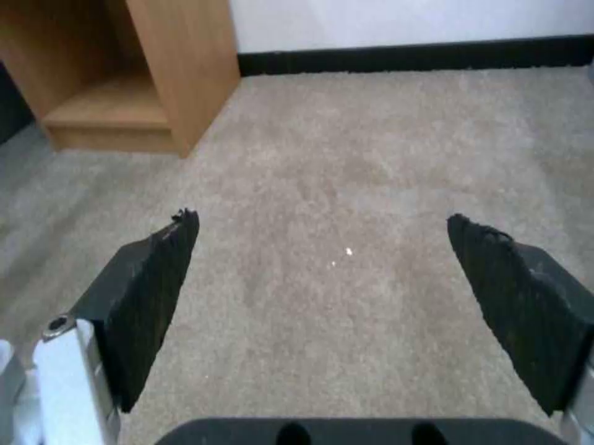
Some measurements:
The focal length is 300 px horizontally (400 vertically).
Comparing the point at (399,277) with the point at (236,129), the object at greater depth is the point at (236,129).
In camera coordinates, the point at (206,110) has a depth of 28.5 in.
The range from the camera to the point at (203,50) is 27.5 in.
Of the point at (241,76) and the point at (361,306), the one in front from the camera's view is the point at (361,306).
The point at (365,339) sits 14.2 in from the camera.
